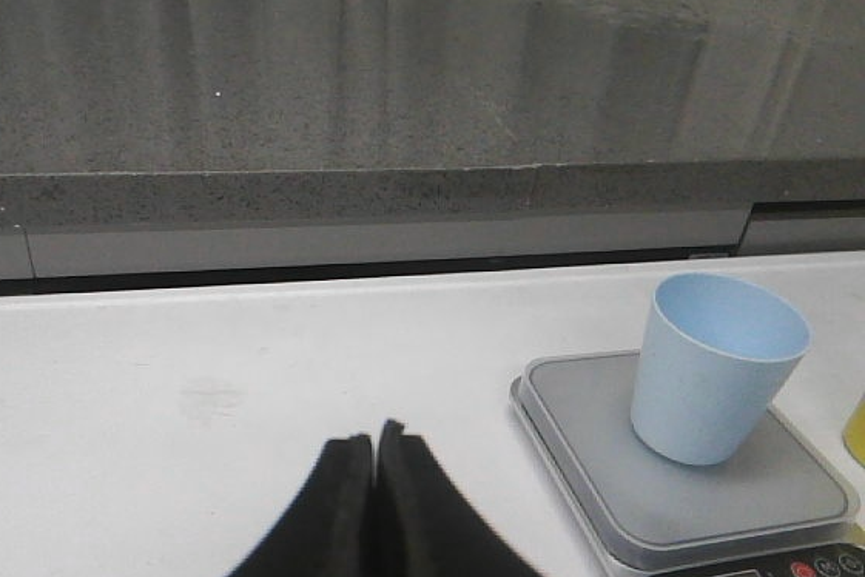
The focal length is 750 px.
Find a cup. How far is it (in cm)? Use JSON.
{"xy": [727, 375], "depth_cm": 36.1}
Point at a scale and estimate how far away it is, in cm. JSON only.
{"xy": [733, 560], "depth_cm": 38.0}
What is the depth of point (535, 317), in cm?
58.0
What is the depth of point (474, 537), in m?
0.09
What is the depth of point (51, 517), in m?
0.40
